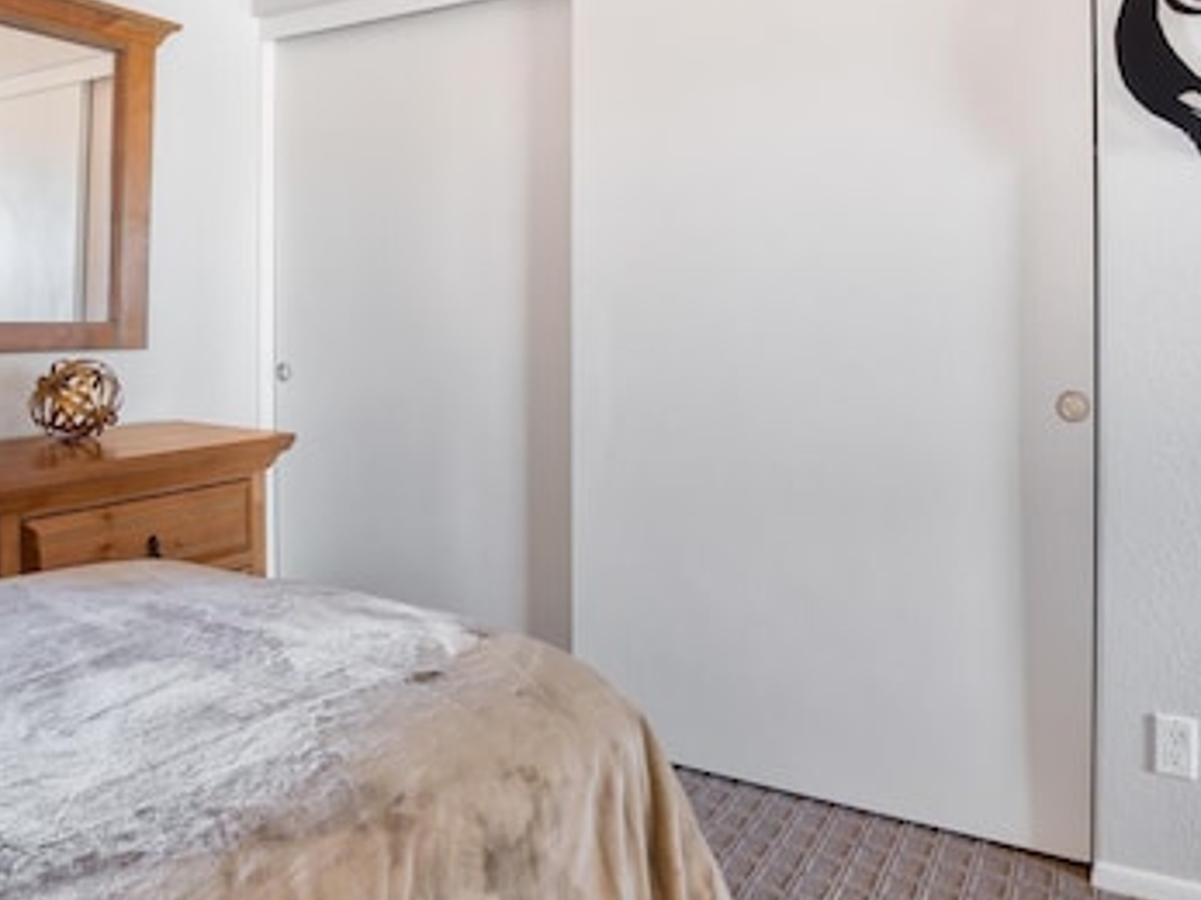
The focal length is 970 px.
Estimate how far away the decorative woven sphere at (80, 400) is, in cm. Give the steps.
Endpoints: (28, 402), (121, 401)
True span ≈ 21.5 cm
Apparent span = √((121 - 28)² + (402 - 401)²) = 93 px
Depth = focal length × true span / apparent span = 970 × 21.5 / 93 = 224.2 cm
